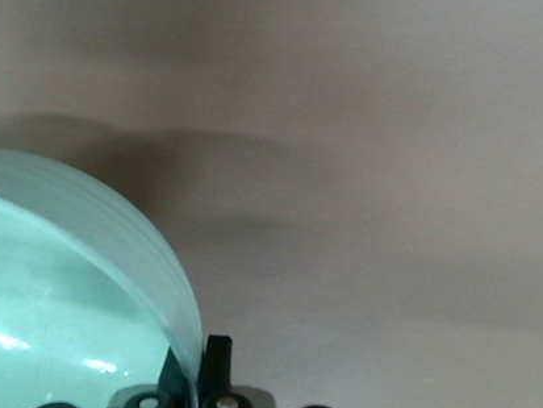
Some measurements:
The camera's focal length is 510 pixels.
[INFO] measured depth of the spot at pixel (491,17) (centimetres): 16.0
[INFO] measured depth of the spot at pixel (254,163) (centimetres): 19.0
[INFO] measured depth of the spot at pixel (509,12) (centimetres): 15.9
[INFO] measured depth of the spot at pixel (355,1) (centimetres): 15.9
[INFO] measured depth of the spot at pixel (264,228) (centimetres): 20.4
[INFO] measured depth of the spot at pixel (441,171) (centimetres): 18.8
